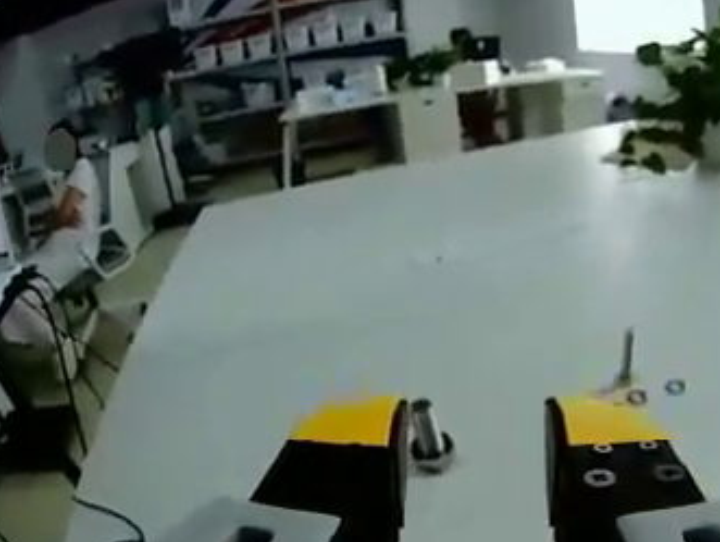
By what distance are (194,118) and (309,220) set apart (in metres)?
4.776

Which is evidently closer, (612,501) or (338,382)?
(612,501)

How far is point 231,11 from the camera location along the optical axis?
463.8 cm

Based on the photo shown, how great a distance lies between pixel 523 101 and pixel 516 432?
3770 millimetres

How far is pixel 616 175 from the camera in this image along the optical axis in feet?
2.723

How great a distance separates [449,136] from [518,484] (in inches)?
113.64

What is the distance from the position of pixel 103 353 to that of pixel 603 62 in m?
4.291

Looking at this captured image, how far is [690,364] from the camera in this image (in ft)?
1.140

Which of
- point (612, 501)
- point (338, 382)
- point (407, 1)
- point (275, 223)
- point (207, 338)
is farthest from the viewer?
point (407, 1)

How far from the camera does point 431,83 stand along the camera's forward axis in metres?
3.278

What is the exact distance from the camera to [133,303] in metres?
2.544

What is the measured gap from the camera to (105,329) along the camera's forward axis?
7.530ft

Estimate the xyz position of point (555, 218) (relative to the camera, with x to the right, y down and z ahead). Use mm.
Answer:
(323, -83, 712)

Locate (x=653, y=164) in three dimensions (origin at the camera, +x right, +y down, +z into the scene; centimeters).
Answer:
(55.6, -19.4, 73.2)

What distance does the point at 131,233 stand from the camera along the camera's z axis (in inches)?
127.45

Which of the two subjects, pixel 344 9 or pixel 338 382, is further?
pixel 344 9

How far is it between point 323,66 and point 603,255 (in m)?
4.927

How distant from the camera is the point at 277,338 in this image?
0.567m

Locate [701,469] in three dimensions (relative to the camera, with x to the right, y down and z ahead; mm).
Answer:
(239, 164, 253)

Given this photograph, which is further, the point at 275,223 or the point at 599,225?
the point at 275,223

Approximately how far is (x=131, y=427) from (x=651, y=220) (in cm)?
77.9

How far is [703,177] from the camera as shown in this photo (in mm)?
724

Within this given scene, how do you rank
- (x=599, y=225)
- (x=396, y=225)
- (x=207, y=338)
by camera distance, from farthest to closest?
(x=396, y=225) → (x=599, y=225) → (x=207, y=338)
